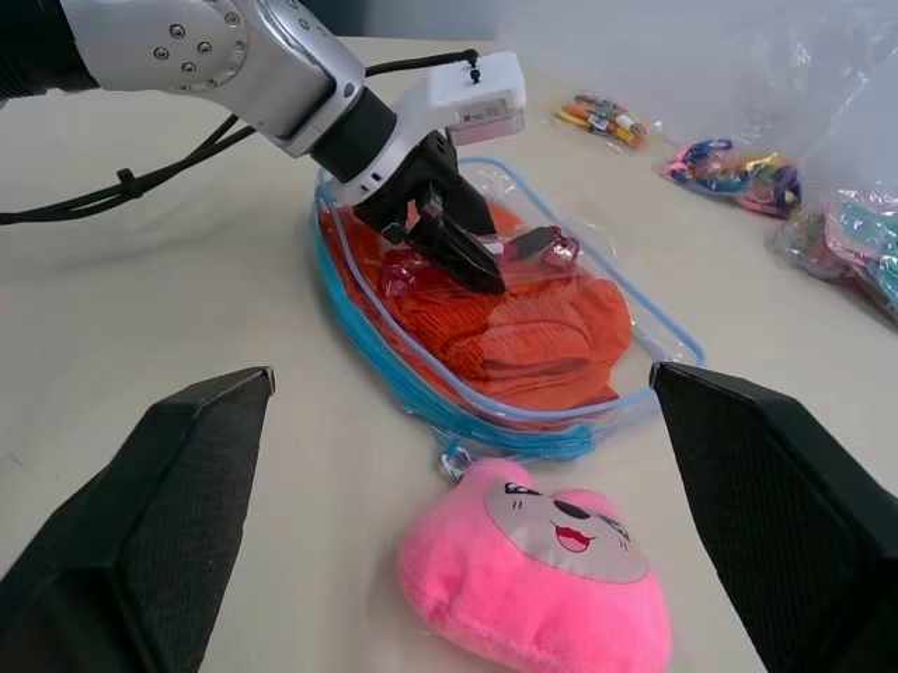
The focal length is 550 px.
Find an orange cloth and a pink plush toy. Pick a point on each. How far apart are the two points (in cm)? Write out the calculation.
Orange cloth: pixel (538, 347), depth ≈ 30.2 cm
Pink plush toy: pixel (535, 581), depth ≈ 17.8 cm
Difference in the image plane ≈ 7.7 cm
Depth difference = 30.2 - 17.8 = 12.4 cm
Total distance = sqrt(difference in the image plane^2 + depth difference^2) = sqrt(7.7^2 + 12.4^2) = 14.6 cm
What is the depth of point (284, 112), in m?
0.261
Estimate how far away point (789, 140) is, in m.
0.625
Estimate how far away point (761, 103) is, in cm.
63.8
